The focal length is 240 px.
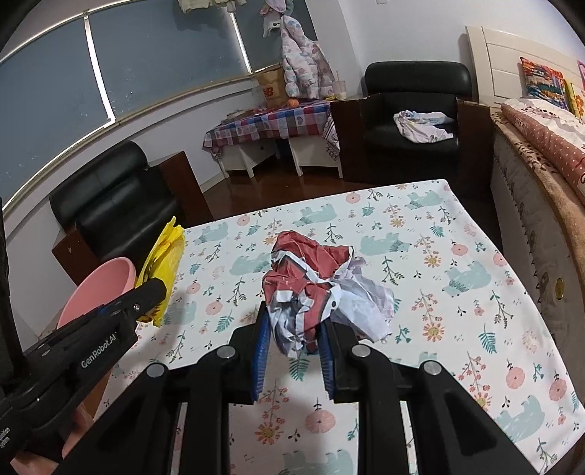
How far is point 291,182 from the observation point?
1.745 metres

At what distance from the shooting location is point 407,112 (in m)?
1.136

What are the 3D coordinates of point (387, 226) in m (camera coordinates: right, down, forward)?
(0.130, -0.017, 0.305)

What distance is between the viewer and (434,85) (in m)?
1.123

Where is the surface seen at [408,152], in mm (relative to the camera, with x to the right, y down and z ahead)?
(600, -453, 1071)

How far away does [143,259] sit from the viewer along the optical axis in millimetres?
1058

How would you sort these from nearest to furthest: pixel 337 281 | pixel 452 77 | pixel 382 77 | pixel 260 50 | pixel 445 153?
pixel 337 281 < pixel 445 153 < pixel 452 77 < pixel 382 77 < pixel 260 50

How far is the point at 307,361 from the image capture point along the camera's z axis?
0.187 m

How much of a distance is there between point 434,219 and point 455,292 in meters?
0.130

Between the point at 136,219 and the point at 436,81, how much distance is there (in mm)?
2055

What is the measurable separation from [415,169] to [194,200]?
4.108ft

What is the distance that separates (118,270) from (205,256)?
0.692 ft

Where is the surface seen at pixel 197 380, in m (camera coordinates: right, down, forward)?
(-0.030, 0.045, 0.060)

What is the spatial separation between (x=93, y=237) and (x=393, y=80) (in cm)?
227.7

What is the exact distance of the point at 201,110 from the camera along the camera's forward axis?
6.084 feet

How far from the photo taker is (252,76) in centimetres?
214.1

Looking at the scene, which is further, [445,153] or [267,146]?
[267,146]

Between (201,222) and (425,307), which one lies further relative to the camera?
(201,222)

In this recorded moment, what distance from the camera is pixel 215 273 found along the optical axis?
320mm

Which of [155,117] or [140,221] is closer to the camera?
[140,221]

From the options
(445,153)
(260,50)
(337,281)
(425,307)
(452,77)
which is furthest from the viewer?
(260,50)

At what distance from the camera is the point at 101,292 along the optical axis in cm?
36.8

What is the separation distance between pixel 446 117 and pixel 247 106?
1972mm
